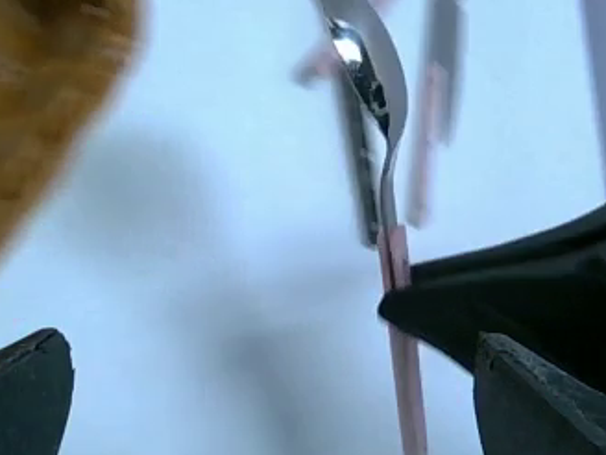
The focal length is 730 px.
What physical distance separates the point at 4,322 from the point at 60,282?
0.029 meters

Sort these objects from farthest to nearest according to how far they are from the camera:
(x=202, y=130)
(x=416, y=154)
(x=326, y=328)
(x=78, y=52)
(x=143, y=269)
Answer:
(x=416, y=154) > (x=326, y=328) > (x=202, y=130) > (x=143, y=269) > (x=78, y=52)

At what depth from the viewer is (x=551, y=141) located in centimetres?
66.0

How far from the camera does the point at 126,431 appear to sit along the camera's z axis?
323mm

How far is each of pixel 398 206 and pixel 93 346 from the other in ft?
0.784

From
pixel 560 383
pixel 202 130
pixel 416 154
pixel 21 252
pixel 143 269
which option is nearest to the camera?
pixel 560 383

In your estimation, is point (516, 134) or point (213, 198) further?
point (516, 134)

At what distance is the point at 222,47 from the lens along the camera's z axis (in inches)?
15.28

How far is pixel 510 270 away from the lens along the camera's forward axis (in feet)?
0.835

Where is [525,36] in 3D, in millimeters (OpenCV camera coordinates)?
(195, -167, 644)

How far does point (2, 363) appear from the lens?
11.9 cm

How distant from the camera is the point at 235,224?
382 mm

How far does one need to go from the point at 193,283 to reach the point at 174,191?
4.6 centimetres

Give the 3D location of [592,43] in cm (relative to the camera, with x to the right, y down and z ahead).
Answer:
(30.8, -19.5, 78.2)

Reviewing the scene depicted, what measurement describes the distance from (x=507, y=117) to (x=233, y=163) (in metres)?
0.305

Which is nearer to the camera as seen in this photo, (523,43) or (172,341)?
(172,341)

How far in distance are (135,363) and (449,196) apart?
0.284 meters

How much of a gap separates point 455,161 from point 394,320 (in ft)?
0.934

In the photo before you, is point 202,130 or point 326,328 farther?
point 326,328

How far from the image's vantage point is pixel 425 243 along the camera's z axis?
0.504m

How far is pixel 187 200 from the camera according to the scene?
0.361 meters

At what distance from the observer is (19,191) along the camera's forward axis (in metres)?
0.237

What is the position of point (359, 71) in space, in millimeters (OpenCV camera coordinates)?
(20, -55, 261)
